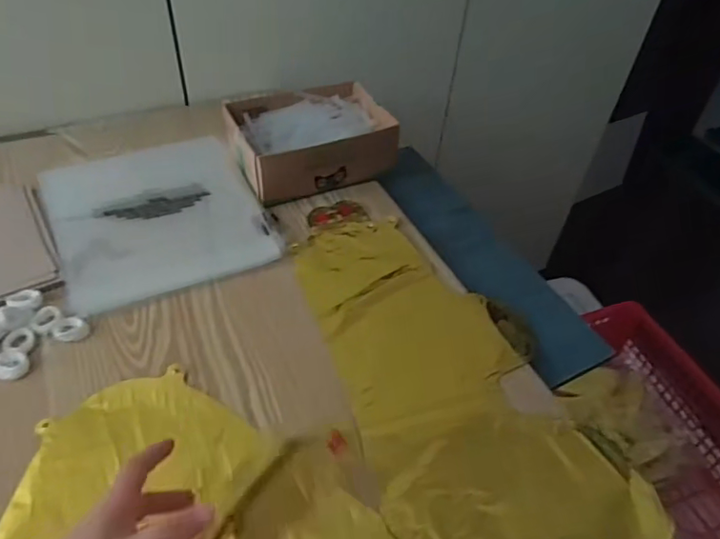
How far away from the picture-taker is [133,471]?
36.0cm

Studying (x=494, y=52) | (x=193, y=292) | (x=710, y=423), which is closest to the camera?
(x=193, y=292)

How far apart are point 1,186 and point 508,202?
1.272 m

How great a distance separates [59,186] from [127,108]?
20.6 cm

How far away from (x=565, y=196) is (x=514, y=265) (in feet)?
3.160

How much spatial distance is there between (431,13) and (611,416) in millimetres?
739

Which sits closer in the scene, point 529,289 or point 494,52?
point 529,289

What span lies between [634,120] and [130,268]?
190.7 centimetres

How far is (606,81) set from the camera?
1.293 m

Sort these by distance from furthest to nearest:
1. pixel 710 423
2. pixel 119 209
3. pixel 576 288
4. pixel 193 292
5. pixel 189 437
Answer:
1. pixel 576 288
2. pixel 710 423
3. pixel 119 209
4. pixel 193 292
5. pixel 189 437

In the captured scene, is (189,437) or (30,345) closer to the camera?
(189,437)

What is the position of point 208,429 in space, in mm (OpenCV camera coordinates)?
(-126, 133, 470)

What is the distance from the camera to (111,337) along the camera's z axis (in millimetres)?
529

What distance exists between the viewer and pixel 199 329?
0.541 meters

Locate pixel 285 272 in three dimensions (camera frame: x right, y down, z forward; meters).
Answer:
(-0.078, 0.004, 0.596)

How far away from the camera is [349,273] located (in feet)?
1.975

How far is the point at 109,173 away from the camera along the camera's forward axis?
670 mm

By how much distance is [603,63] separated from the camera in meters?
1.287

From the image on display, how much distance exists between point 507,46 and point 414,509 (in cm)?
131.6

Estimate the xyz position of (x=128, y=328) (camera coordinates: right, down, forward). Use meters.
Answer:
(-0.219, 0.055, 0.536)

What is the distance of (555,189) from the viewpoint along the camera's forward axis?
1493 mm

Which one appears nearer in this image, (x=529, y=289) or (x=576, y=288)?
(x=529, y=289)

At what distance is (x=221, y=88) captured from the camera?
0.845 metres
